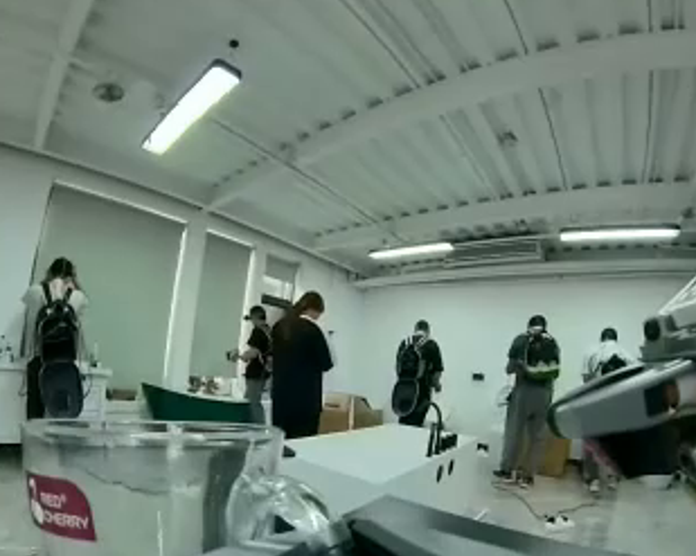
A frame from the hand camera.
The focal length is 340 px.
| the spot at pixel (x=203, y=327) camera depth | 3.997 m |
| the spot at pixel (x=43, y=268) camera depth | 2.698 m |
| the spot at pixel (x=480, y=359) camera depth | 4.632 m |
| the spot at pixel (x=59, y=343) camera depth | 1.981 m |
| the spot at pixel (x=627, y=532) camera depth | 1.570 m |
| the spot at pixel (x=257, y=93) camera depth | 2.433 m |
